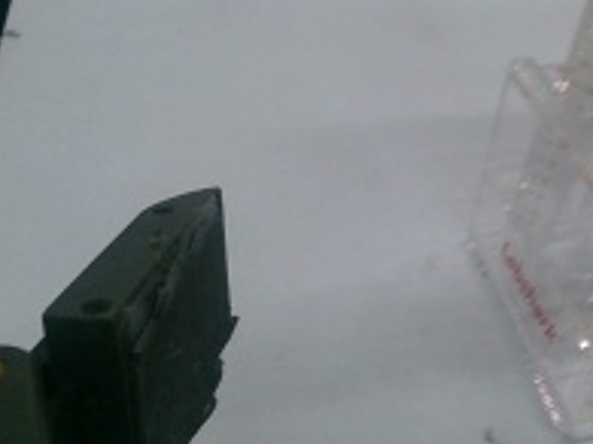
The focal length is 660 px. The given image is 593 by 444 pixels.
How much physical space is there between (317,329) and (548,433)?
2.92 inches

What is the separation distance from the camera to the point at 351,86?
11.78 inches

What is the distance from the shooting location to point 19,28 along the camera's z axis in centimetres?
33.1

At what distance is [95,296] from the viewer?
2.85 inches

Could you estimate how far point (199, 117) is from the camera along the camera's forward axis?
0.282m

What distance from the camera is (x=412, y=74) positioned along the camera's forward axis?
0.306 m

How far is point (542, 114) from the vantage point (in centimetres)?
16.5

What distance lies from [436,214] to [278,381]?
3.51 inches

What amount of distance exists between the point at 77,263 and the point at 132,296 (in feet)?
0.537

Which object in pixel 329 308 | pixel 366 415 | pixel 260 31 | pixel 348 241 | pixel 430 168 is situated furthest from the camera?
pixel 260 31

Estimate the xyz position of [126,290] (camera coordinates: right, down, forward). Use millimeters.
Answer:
(-18, 7, 73)

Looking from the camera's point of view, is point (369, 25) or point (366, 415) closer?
point (366, 415)

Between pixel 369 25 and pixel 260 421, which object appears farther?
pixel 369 25

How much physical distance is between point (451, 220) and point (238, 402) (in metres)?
0.102

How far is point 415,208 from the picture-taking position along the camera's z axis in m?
0.244

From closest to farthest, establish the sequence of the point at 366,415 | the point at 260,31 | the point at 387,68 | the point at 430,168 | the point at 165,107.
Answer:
the point at 366,415, the point at 430,168, the point at 165,107, the point at 387,68, the point at 260,31

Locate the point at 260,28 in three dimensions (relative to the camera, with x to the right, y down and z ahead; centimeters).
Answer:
(-1.7, -9.6, 33.4)

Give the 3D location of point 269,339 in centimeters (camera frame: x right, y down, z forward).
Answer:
(-0.8, 3.6, 20.4)

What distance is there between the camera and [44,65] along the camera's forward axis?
309mm

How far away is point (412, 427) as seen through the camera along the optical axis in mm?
181

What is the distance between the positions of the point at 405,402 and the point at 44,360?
0.134 m

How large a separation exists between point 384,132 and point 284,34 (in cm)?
8.9

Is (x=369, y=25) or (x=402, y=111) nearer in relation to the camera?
(x=402, y=111)
